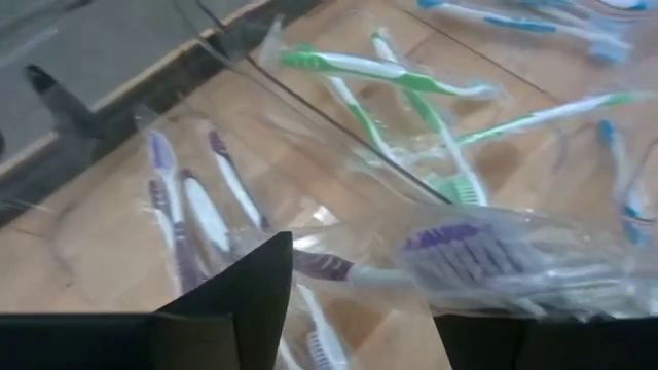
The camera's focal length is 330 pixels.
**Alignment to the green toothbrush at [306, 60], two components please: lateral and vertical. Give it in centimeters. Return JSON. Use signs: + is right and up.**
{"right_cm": -2.4, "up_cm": 5.9}

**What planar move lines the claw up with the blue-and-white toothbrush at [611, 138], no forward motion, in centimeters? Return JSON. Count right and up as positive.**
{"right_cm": 21.3, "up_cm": 0.3}

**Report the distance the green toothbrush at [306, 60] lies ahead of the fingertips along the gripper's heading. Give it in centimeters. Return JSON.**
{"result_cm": 9.9}

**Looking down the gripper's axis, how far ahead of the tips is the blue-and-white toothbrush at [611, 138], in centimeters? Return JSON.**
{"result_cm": 16.5}

